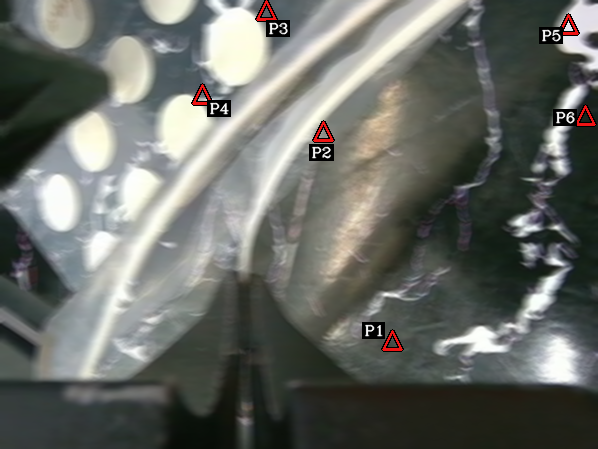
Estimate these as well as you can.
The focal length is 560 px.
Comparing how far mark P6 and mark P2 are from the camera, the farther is mark P2.
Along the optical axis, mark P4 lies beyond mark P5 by 6.4 cm.
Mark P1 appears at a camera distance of 20.3 cm.
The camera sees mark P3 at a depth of 20.6 cm.
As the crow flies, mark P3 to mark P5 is 10.1 cm.
